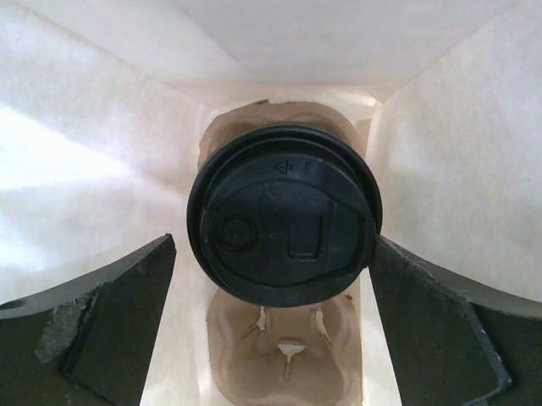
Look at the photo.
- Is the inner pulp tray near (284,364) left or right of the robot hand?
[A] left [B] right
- [B]
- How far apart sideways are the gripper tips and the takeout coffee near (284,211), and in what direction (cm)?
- 0.6 centimetres to the right
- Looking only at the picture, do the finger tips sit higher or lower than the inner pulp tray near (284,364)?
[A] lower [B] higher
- [B]
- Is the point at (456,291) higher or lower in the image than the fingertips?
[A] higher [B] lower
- [B]
